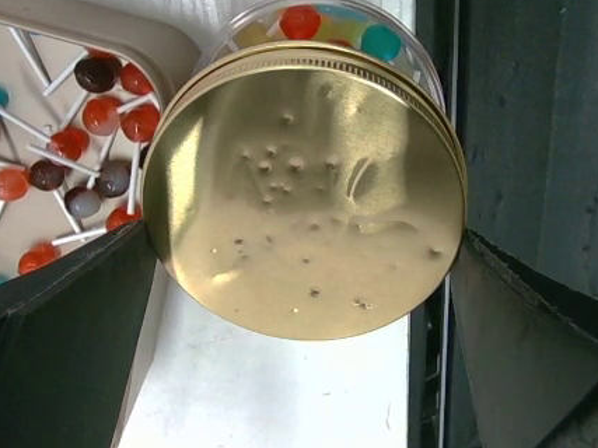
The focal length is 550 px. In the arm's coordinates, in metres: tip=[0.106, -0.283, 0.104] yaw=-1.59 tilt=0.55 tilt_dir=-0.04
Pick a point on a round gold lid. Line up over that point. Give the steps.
Round gold lid: at (304, 179)
Going straight down, the gripper lands at: (300, 239)
Error right in the image ≈ 0.002 m
Error up in the image ≈ 0.021 m
Image right, in the arm's axes = (cos(yaw), sin(yaw)) = (cos(-1.59), sin(-1.59)) = (-0.019, -1.000)
Image up, in the arm's axes = (-sin(yaw), cos(yaw)) = (1.000, -0.019)
Move = error right × image right + error up × image up = 0.002 × (-0.019, -1.000) + 0.021 × (1.000, -0.019) = (0.021, -0.002) m
Goal = tip + move = (0.106, -0.283) + (0.021, -0.002) = (0.127, -0.285) m
Distance to move = √(0.021² + (-0.002)²) = 0.021 m
Lined up before the move (within 0.02 m)? 0.021 ≥ 0.02, so no
